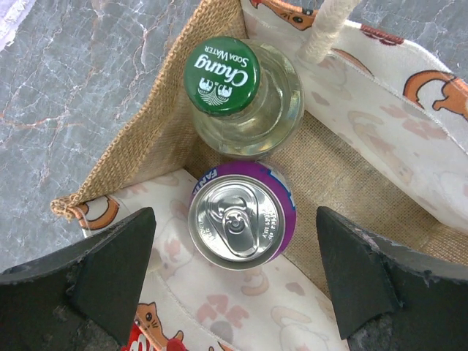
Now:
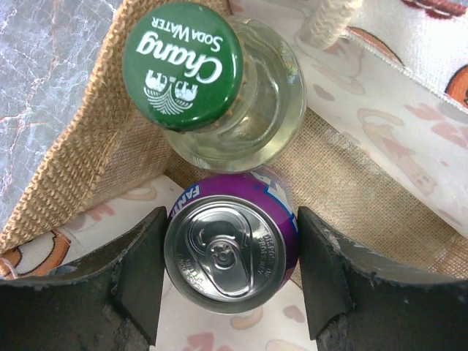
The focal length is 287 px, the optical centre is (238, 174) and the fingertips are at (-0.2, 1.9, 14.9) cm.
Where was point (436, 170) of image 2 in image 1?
[411, 160]
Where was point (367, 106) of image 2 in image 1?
[354, 109]
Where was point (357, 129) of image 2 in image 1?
[349, 130]
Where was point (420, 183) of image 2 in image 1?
[401, 174]
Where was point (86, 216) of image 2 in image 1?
[128, 190]
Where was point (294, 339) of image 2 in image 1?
[296, 307]
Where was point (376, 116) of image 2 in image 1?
[362, 117]
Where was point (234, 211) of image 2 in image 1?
[245, 188]
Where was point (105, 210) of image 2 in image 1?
[141, 188]
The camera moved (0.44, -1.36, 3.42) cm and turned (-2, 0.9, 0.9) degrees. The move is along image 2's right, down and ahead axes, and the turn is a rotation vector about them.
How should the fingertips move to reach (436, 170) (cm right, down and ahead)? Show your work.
Match in image 1: (411, 160)
Lens distortion: small
With the camera's turn undone = (411, 160) rotated by (2, -0.9, -0.9) degrees = (405, 147)
Disparity in x = 405 - 436 = -31 px
Pixels from centre = 405 - 238 = 167 px
Depth = (focal length · move right - pixels from centre · move ahead) / disparity = (287 · 0.44 - 167 · 3.42) / (-31) = (126.28 - 571.14) / (-31) = -444.86 / (-31) = 14.4 cm
Right of the camera ≈ 10.1 cm
Down from the camera ≈ -0.3 cm
From the fingertips = (right, down, depth) - fingertips = (10.1, -0.3, 14.4) - (-0.2, 1.9, 14.9) = (10.3, -2.2, -0.5) cm
Between the fingers? no
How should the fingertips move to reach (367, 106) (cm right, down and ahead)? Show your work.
Match in image 1: (354, 109)
Lens distortion: small
With the camera's turn undone = (354, 109) rotated by (2, -0.9, -0.9) degrees = (349, 97)
Disparity in x = 349 - 367 = -18 px
Pixels from centre = 349 - 238 = 111 px
Depth = (focal length · move right - pixels from centre · move ahead) / disparity = (287 · 0.44 - 111 · 3.42) / (-18) = (126.28 - 379.62) / (-18) = -253.34 / (-18) = 14.1 cm
Right of the camera = (x - centre x) · depth / focal length = (367 - 238) · 14.1 / 287 = 6.3 cm
Down from the camera = (y - centre y) · depth / focal length = (106 - 174) · 14.1 / 287 = -3.3 cm
From the fingertips = (right, down, depth) - fingertips = (6.3, -3.3, 14.1) - (-0.2, 1.9, 14.9) = (6.5, -5.2, -0.8) cm
Between the fingers? no
